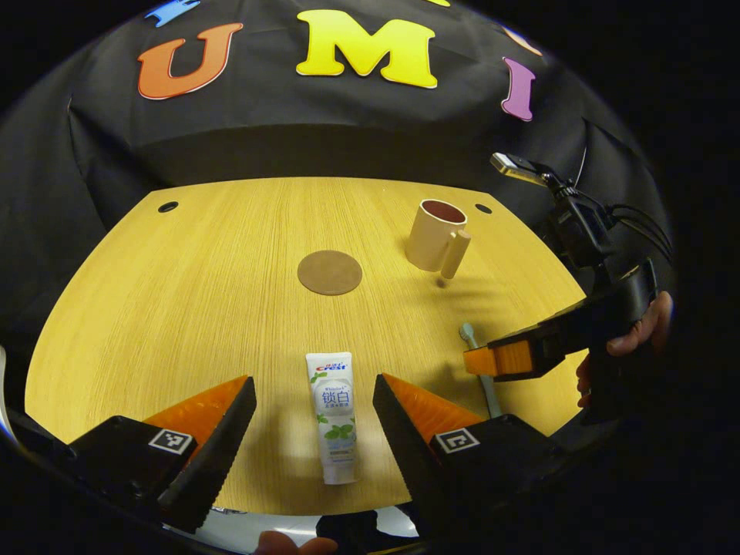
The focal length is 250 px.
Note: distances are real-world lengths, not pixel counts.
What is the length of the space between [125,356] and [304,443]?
225mm

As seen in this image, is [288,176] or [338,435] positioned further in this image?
[288,176]

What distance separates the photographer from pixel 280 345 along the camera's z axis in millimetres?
224

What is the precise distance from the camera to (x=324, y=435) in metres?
0.154

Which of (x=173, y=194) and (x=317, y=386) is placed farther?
(x=173, y=194)

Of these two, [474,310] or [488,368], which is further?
[474,310]

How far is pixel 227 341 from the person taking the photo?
0.696ft

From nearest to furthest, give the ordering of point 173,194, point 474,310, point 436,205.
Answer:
point 474,310
point 436,205
point 173,194

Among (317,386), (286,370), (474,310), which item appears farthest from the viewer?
(474,310)

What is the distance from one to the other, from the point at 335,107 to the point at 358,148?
0.134 metres

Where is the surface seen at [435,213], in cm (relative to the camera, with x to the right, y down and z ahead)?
(10.2, -10.8, 35.2)

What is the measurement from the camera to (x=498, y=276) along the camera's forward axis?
0.375 m

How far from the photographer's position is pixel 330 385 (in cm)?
18.1

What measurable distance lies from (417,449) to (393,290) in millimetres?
243

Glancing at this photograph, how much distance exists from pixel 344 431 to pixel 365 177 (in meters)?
0.618

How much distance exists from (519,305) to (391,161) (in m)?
0.489

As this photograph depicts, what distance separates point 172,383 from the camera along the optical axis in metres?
0.158

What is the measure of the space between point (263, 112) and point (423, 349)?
617mm

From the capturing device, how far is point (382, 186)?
569 mm

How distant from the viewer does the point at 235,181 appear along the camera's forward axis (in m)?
0.498

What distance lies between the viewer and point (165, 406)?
0.137m

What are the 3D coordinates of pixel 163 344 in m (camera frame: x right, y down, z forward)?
(-0.218, 0.084, 0.184)

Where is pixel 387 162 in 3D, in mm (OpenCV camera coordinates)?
(59, -339, 575)
